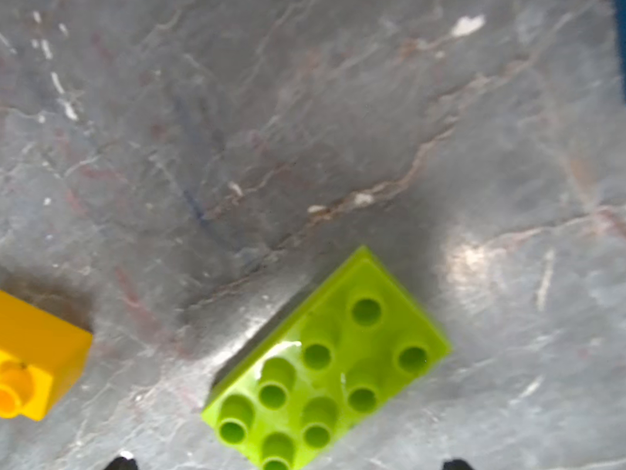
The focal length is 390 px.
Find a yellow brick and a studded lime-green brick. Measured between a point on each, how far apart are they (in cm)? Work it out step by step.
Yellow brick: pixel (4, 351), depth ≈ 9.9 cm
Studded lime-green brick: pixel (359, 341), depth ≈ 9.7 cm
Difference in the image plane ≈ 8.9 cm
Depth difference = 9.9 − 9.7 = 0.2 cm
Distance = √(difference in the image plane² + depth difference²) = √(8.9² + 0.2²) = 8.9 cm
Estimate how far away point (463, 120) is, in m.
0.090
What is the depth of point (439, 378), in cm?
11.1
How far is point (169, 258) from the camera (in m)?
0.107
